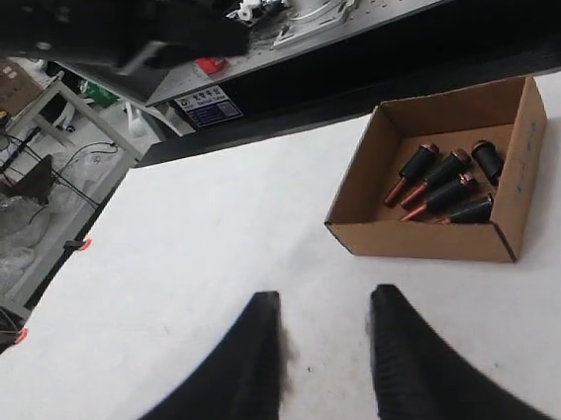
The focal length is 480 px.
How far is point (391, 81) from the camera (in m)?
0.608
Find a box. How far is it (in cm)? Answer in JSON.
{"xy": [500, 242], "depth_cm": 33.3}
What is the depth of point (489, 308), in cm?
34.8
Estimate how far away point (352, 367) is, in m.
0.378
